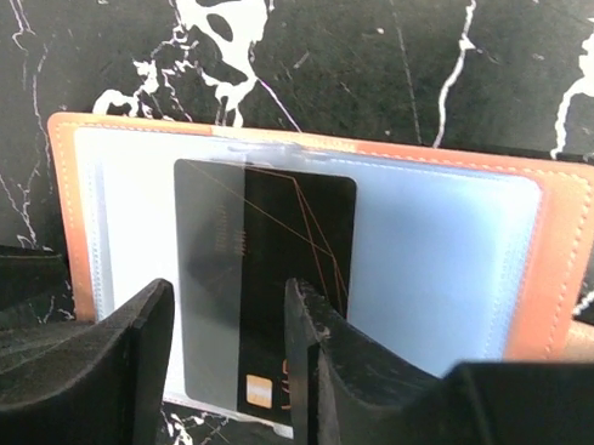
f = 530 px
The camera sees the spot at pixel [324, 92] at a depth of 0.143 m.
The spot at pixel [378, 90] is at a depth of 0.138 m.
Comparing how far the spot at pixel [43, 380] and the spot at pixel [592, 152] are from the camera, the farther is the spot at pixel [592, 152].
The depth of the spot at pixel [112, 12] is 0.155 m.
